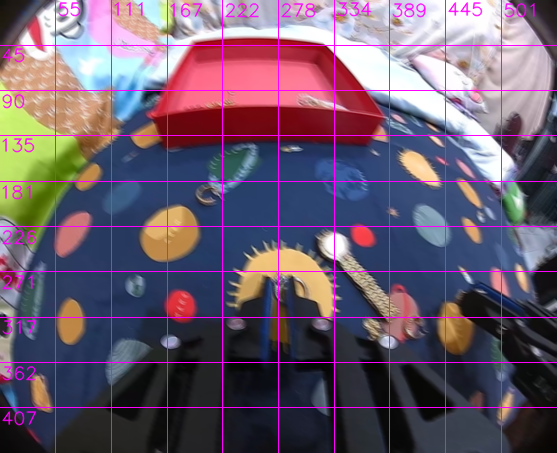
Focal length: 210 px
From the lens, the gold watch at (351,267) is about 13.9 centimetres away.
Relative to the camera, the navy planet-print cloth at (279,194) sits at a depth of 17.1 centimetres.
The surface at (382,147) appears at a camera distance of 23.7 centimetres.
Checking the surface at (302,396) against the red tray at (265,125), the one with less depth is the surface at (302,396).
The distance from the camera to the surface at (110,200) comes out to 15.0 centimetres.
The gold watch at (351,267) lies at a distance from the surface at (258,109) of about 15.4 centimetres.
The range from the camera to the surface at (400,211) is 17.7 centimetres.
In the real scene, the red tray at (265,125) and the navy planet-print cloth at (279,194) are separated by 7.6 centimetres, point to point.
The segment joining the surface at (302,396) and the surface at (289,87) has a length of 34.8 centimetres.
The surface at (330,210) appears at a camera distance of 16.8 centimetres.
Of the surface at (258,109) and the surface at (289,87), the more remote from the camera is the surface at (289,87).
